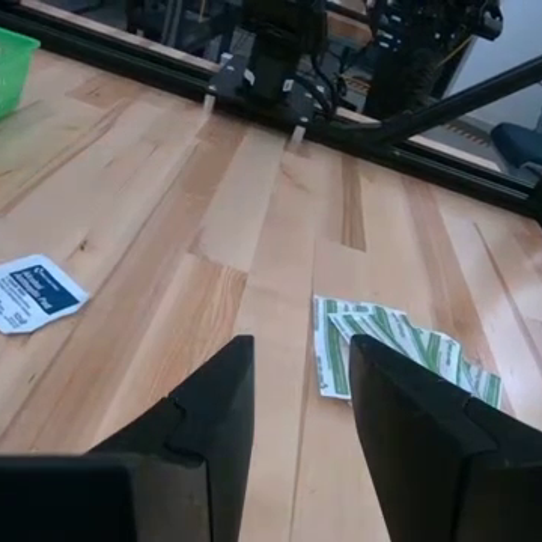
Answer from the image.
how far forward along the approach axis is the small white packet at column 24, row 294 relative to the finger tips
13.5 cm
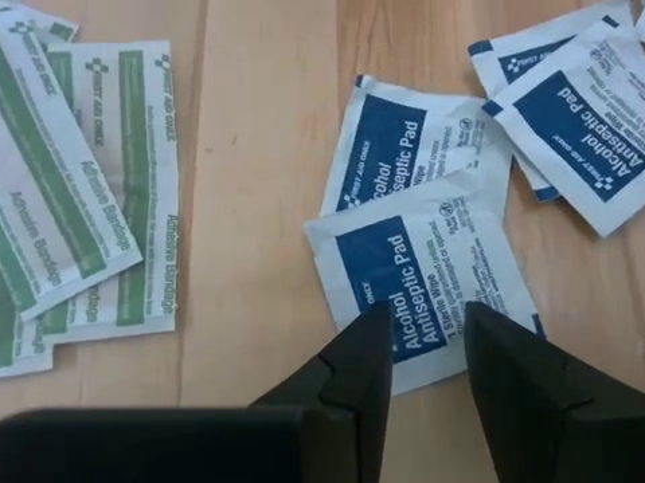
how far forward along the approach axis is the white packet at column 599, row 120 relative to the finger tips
3.4 cm
